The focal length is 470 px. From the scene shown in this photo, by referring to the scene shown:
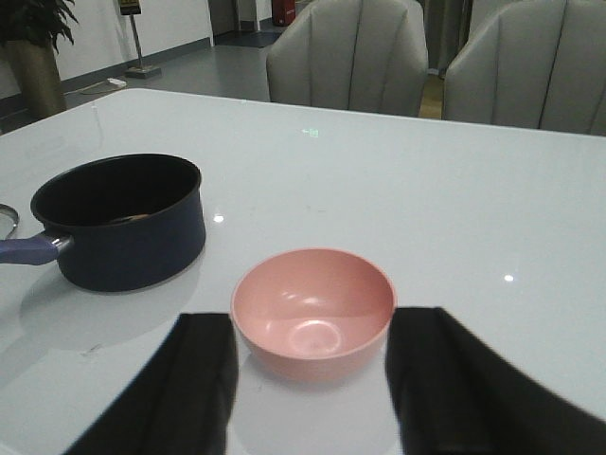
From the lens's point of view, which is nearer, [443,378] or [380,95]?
[443,378]

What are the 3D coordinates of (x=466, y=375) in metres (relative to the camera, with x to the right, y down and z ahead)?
(0.030, 0.028, 0.084)

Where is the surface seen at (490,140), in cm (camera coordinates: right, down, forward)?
(32.3, -12.8, 79.4)

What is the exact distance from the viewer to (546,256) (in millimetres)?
511

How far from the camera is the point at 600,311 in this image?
1.432 ft

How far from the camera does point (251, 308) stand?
39.8 cm

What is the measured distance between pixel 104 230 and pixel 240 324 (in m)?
0.164

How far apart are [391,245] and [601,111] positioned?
34.77 inches

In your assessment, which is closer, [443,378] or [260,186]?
[443,378]

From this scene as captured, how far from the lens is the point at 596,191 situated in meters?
0.629

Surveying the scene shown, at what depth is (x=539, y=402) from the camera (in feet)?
0.234

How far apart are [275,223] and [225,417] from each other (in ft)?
1.640

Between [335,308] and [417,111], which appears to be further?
[417,111]

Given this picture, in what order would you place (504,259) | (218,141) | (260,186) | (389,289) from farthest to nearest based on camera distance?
(218,141), (260,186), (504,259), (389,289)

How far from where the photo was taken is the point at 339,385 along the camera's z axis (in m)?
0.374

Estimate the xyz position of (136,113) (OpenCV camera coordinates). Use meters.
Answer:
(-0.344, -0.217, 0.986)

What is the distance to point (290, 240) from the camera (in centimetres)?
55.2

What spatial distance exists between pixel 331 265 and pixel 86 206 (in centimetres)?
31.1

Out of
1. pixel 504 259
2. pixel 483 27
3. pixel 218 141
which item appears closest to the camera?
pixel 504 259

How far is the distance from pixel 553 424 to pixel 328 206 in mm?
557

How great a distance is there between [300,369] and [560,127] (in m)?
1.127

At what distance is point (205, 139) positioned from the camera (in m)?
0.845

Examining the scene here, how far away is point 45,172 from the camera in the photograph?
29.35 inches
